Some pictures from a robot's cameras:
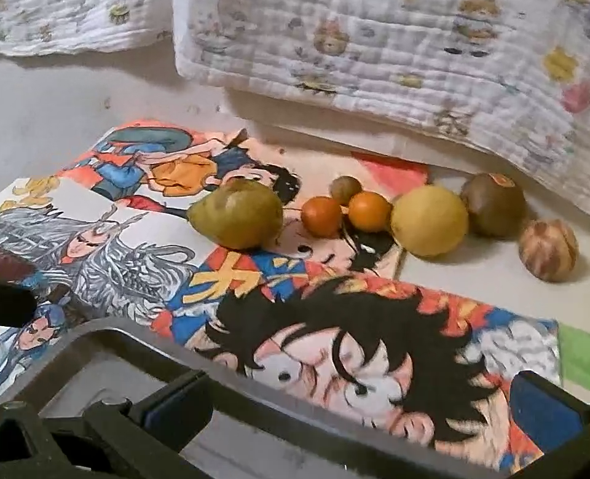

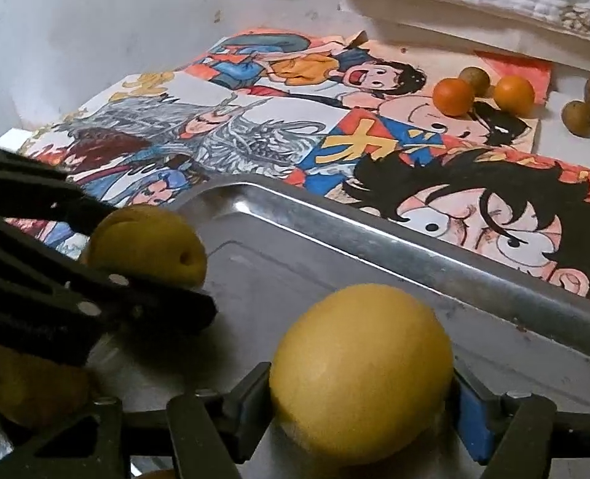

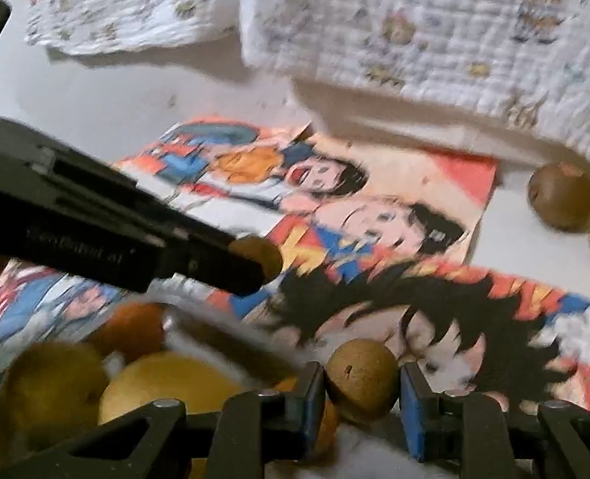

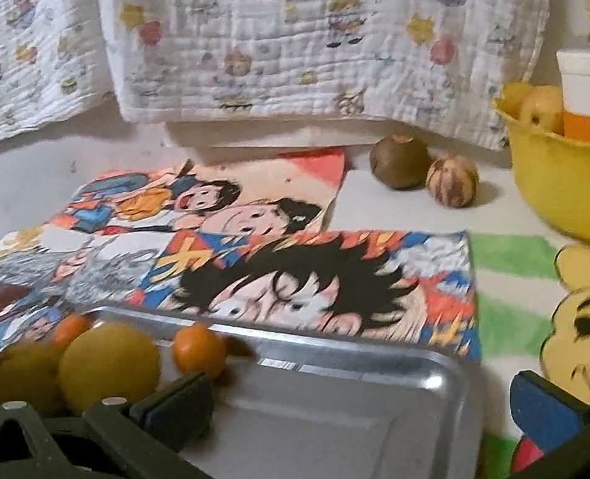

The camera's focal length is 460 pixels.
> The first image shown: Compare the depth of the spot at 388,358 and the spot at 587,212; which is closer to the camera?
the spot at 388,358
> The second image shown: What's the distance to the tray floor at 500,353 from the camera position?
0.173 m
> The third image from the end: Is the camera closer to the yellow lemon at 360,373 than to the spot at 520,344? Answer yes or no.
yes
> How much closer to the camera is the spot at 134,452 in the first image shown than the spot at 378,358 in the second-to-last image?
0.062 m
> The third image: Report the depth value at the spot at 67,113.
0.734 m
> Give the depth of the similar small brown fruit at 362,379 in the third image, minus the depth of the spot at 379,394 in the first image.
-0.121 m
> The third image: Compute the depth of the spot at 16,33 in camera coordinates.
0.715 m
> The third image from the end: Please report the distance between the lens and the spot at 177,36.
0.620 m
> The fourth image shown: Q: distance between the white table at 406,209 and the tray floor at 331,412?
0.248 m
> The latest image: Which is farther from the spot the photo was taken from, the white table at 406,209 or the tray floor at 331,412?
the white table
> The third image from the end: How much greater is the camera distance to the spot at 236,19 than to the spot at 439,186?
0.277 m
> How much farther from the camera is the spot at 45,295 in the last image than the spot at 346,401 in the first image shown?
0.136 m
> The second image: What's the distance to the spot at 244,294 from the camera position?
0.221 m
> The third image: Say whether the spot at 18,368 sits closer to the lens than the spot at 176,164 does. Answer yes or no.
yes
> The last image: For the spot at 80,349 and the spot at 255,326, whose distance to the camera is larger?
the spot at 255,326
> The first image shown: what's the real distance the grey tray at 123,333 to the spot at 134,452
0.218 m
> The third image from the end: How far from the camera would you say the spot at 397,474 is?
0.141 m
